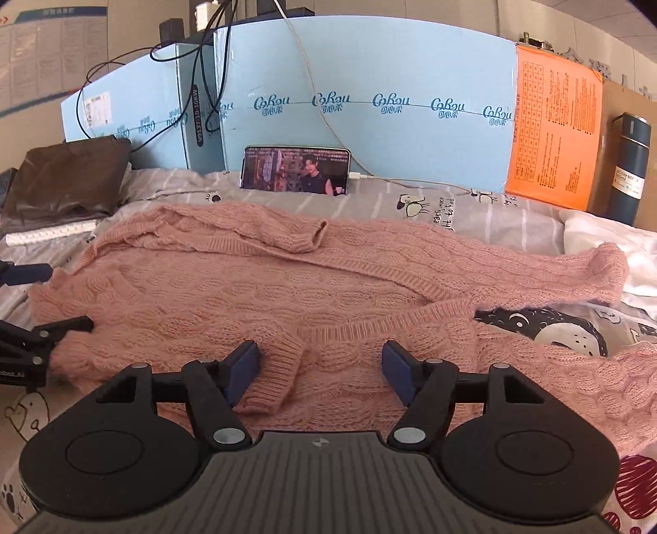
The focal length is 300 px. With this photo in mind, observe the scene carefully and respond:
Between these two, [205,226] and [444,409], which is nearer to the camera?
[444,409]

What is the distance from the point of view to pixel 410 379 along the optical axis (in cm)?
9.5

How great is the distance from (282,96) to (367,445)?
1.445 feet

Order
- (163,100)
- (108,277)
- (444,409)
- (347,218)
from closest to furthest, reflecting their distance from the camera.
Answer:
1. (444,409)
2. (108,277)
3. (347,218)
4. (163,100)

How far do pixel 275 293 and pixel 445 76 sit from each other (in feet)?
1.269

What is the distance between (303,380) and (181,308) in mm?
103

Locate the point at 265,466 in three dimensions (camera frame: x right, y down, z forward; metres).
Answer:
(-0.010, 0.035, 0.048)

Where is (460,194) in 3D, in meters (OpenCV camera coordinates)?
(0.212, -0.119, 0.412)

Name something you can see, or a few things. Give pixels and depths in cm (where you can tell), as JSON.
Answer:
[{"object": "phone", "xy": [296, 169], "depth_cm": 41.2}, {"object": "folded cuff", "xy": [279, 369], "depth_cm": 14.4}, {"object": "orange sheet", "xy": [550, 127], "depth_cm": 37.1}, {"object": "dark flask", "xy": [628, 164]}]

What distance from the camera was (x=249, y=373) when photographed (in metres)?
0.116

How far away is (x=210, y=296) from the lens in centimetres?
21.0

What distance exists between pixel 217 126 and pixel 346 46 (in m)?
0.290

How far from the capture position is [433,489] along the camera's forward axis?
4.0 cm

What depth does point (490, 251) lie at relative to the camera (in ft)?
0.805

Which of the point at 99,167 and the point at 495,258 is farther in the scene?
the point at 99,167

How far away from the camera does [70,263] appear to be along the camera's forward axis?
0.277m

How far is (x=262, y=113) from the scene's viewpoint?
1.307 feet

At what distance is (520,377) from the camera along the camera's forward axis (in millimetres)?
74
